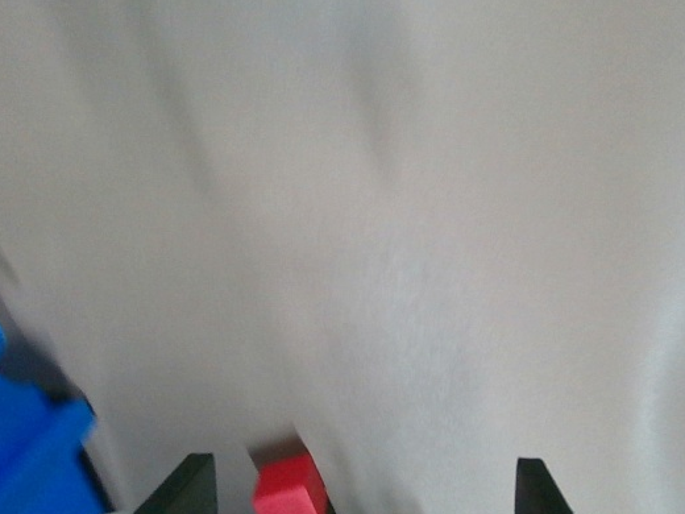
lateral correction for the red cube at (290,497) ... left
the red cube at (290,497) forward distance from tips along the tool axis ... 14 cm
